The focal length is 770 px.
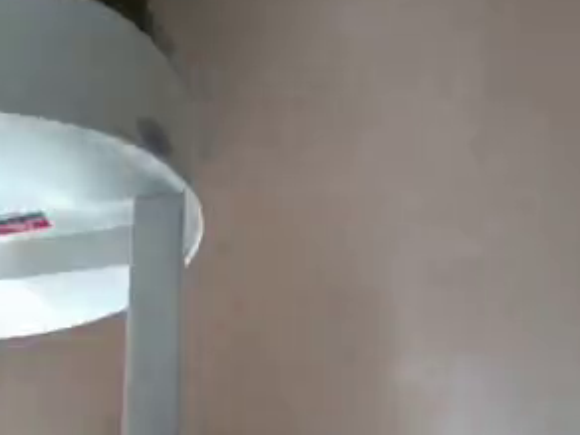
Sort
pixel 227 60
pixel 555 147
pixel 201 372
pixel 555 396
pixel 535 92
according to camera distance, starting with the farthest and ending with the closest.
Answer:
pixel 555 396 → pixel 201 372 → pixel 555 147 → pixel 535 92 → pixel 227 60

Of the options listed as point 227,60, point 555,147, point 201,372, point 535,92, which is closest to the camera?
point 227,60

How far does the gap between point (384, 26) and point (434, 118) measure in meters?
0.045

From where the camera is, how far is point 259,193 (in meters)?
0.276

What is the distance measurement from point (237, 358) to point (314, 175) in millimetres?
139

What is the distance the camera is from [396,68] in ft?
0.787

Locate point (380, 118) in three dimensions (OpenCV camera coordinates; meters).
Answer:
(0.028, -0.031, 0.255)

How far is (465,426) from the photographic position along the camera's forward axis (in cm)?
50.8

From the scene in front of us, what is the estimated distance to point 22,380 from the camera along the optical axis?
36.6cm

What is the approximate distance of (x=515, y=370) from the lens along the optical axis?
0.443 meters

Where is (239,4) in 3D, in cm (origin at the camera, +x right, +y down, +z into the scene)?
(-1.4, -5.6, 21.1)

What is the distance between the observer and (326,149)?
0.865ft

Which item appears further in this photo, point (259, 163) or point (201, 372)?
point (201, 372)

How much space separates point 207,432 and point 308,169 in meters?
0.240

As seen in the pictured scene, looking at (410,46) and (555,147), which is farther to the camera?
(555,147)

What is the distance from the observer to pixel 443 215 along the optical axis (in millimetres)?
305

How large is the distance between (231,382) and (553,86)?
8.82 inches

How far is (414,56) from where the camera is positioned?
23.6cm

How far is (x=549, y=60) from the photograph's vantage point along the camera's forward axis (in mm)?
248

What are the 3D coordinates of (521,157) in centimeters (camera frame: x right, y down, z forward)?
(8.0, -2.0, 28.4)

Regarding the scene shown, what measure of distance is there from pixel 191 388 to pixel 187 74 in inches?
8.61
